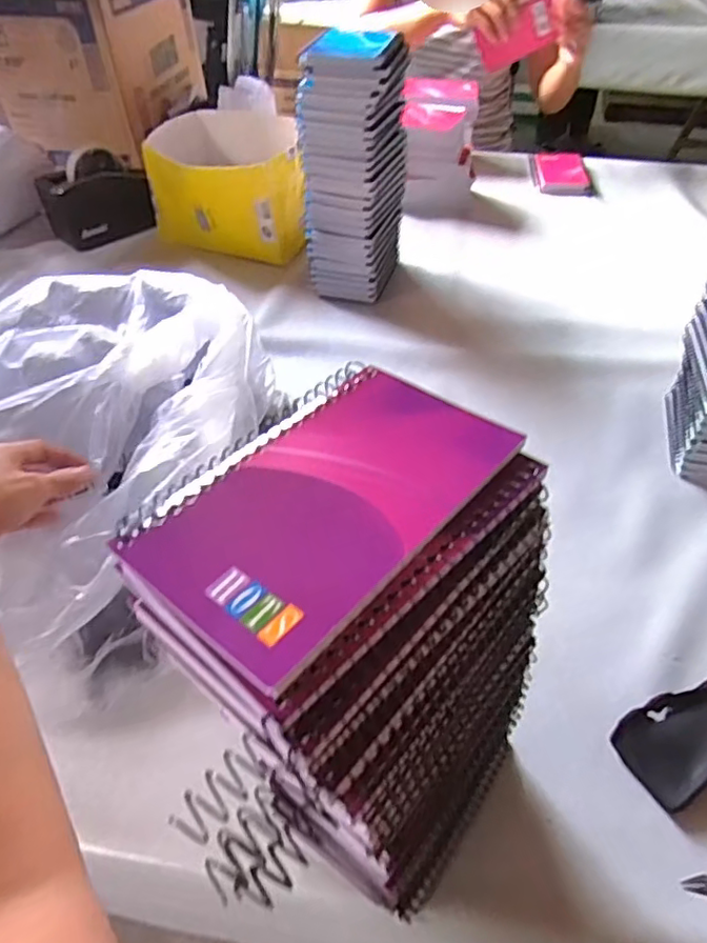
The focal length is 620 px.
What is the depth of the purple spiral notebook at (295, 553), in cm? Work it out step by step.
Edges: (190, 627), (426, 390)
Real size ~ 11.9 cm
Size in pixels = sqrt((426 - 190)**2 + (627 - 390)**2) = 334 px
Depth = focal length * real size / size in pixels = 620 * 11.9 / 334 = 22.1 cm
